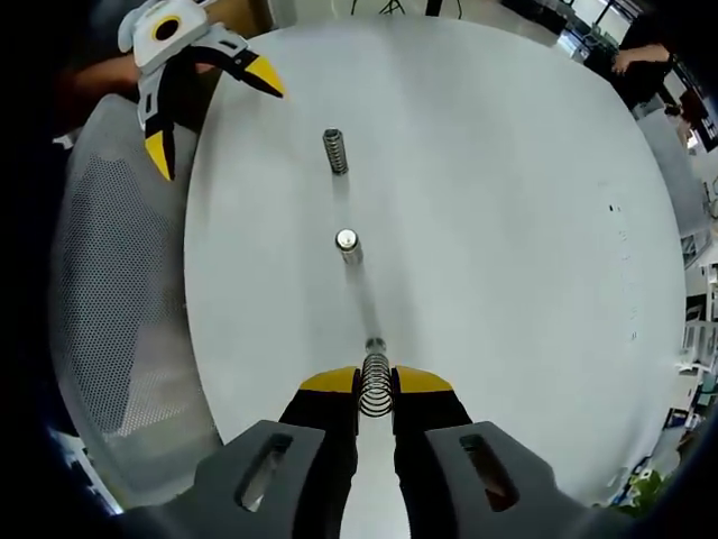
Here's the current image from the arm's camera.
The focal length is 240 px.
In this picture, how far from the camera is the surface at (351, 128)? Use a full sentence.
From the viewpoint of this photo, the surface at (351, 128) is 22.4 centimetres away.

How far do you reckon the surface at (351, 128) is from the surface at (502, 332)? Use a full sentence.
A string stretched from the surface at (351, 128) to the surface at (502, 332) would measure 25.5 centimetres.

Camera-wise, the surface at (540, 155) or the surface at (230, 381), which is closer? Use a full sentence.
Checking the surface at (540, 155) against the surface at (230, 381), the one with less depth is the surface at (230, 381).

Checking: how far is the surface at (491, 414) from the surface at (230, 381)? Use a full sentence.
Between the surface at (491, 414) and the surface at (230, 381), the distance is 25.9 centimetres.

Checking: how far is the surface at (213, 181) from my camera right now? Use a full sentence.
Seen from the camera, the surface at (213, 181) lies at a depth of 21.8 centimetres.

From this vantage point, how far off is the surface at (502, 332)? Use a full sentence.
Relative to the camera, the surface at (502, 332) sits at a depth of 19.0 centimetres.

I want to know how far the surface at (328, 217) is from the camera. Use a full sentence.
Relative to the camera, the surface at (328, 217) sits at a depth of 20.8 centimetres.

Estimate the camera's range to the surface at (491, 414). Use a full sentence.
By my estimate, the surface at (491, 414) is 17.7 centimetres from the camera.

